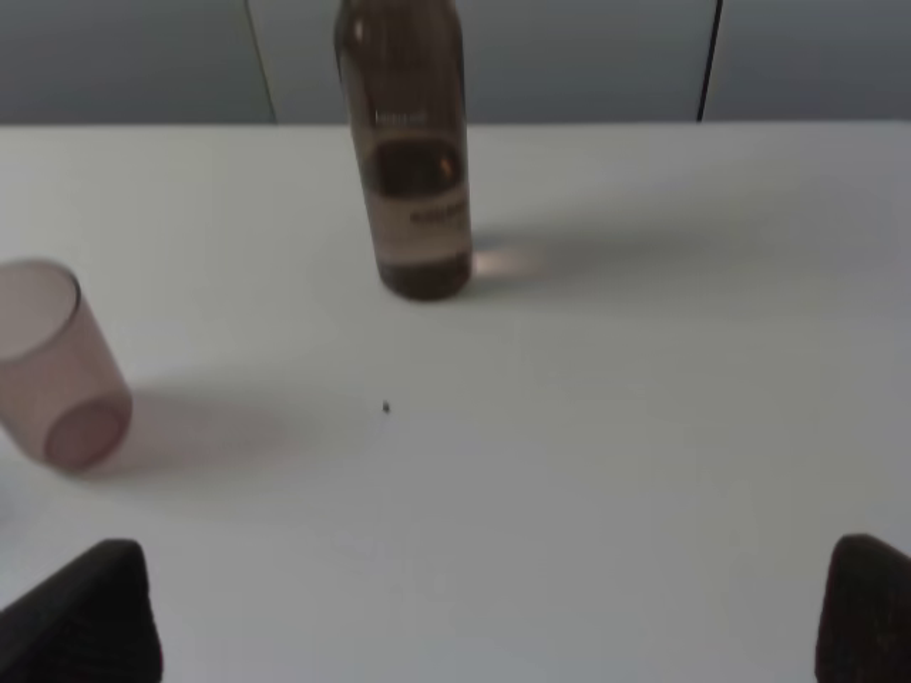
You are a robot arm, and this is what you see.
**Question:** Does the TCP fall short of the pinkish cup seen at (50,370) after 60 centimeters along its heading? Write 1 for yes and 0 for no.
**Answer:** 0

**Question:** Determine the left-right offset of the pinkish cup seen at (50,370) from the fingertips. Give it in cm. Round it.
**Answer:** 18 left

